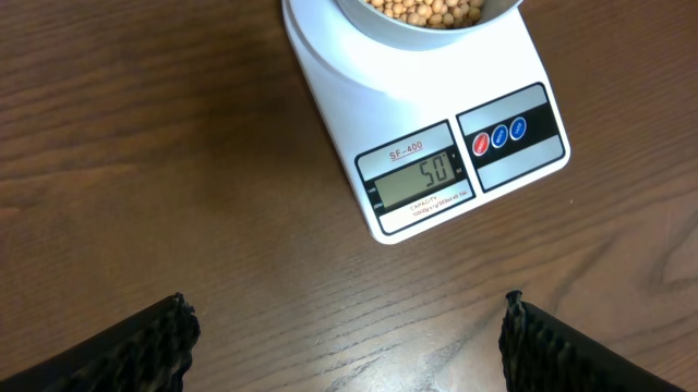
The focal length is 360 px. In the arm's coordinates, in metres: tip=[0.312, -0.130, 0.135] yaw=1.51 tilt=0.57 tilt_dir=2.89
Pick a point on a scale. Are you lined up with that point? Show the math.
Scale: pixel (442, 114)
Going straight down, the gripper lands at: (324, 268)
Gap right in the image ≈ 0.074 m
Gap up in the image ≈ 0.100 m
Image right, in the arm's axes = (cos(yaw), sin(yaw)) = (cos(1.51), sin(1.51)) = (0.061, 0.998)
Image up, in the arm's axes = (-sin(yaw), cos(yaw)) = (-0.998, 0.061)
Move = gap right * image right + gap up * image up = 0.074 * (0.061, 0.998) + 0.100 * (-0.998, 0.061) = (-0.095, 0.080) m
Target = tip + move = (0.312, -0.130) + (-0.095, 0.080) = (0.217, -0.050) m
Length of the move = sqrt((-0.095)^2 + 0.080^2) = 0.124 m
Lined up (within 0.02 m)? 0.124 >= 0.02, so no
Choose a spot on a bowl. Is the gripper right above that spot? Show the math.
Bowl: pixel (408, 37)
Going straight down, the gripper lands at: (324, 268)
Gap right in the image ≈ 0.037 m
Gap up in the image ≈ 0.118 m
Image right, in the arm's axes = (cos(yaw), sin(yaw)) = (cos(1.51), sin(1.51)) = (0.061, 0.998)
Image up, in the arm's axes = (-sin(yaw), cos(yaw)) = (-0.998, 0.061)
Move = gap right * image right + gap up * image up = 0.037 * (0.061, 0.998) + 0.118 * (-0.998, 0.061) = (-0.116, 0.044) m
Target = tip + move = (0.312, -0.130) + (-0.116, 0.044) = (0.196, -0.086) m
Length of the move = sqrt((-0.116)^2 + 0.044^2) = 0.124 m
Lined up (within 0.02 m)? 0.124 >= 0.02, so no
